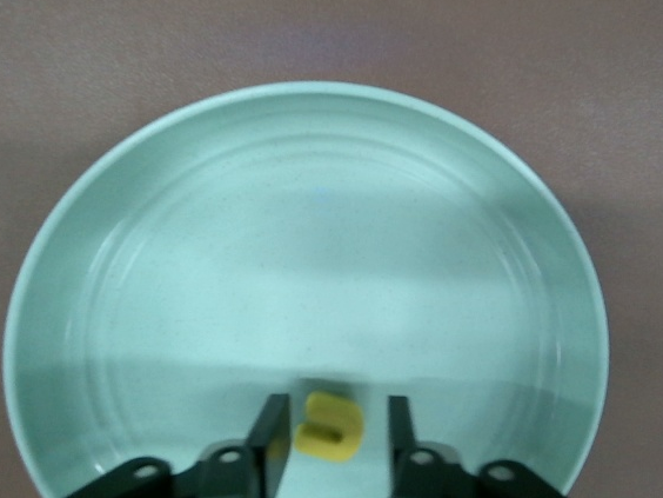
If a crop mistakenly cut the part of the green plate at (134, 269) out of the photo, which half was removed, left or right?
a. left
b. right
Answer: a
If the green plate at (134, 269) were dragged vertically to the bottom of the photo, would the bottom-left quarter contain it?
a. no
b. yes
Answer: b
